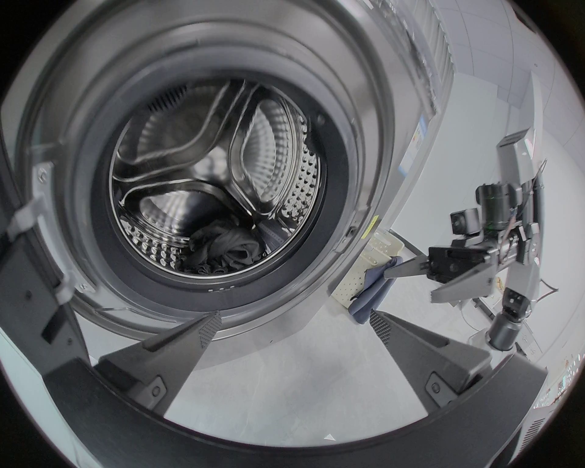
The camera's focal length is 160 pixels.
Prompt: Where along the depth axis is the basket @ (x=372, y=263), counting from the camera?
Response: 23.0 inches from the camera.

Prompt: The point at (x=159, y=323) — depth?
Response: Roughly 6.1 inches from the viewpoint.

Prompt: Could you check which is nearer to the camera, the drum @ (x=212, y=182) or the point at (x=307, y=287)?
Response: The point at (x=307, y=287), I think.

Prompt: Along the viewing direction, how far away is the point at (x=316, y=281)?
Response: It's about 12.4 inches away.

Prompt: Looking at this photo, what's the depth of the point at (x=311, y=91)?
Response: About 3.9 inches.

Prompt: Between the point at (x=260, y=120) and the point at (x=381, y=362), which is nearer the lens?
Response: the point at (x=260, y=120)

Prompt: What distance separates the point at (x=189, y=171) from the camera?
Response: Around 12.6 inches.

